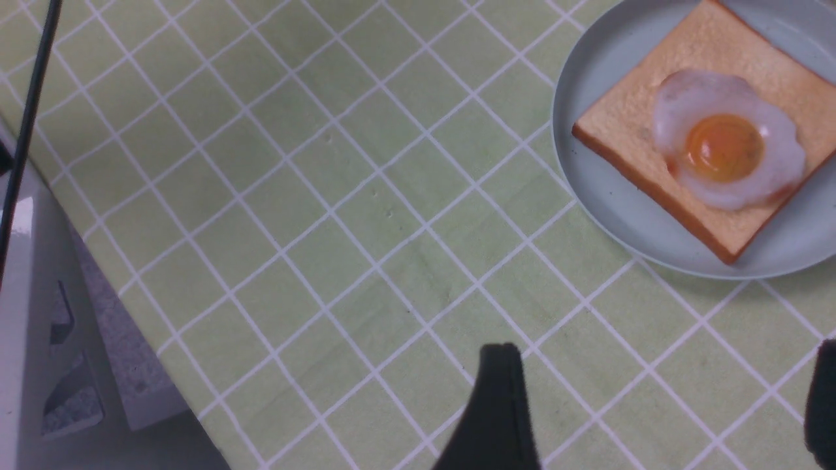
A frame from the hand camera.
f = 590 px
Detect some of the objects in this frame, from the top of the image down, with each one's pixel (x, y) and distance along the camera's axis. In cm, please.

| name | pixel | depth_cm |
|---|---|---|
| bread slice | [617, 127] | 34.3 |
| fried egg | [731, 148] | 32.0 |
| gray plate | [803, 235] | 32.6 |

